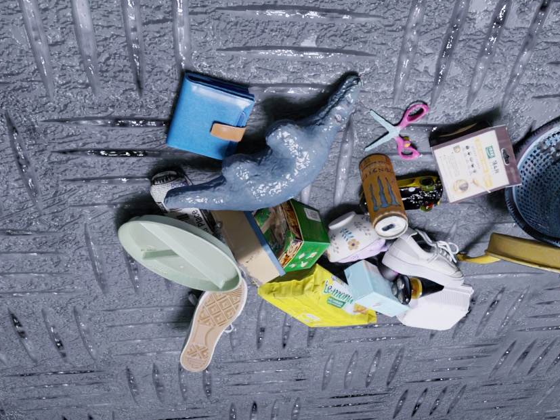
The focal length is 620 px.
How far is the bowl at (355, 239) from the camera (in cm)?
114.3
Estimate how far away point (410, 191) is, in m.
1.09
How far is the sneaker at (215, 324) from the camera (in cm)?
128.6
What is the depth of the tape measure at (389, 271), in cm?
127.2
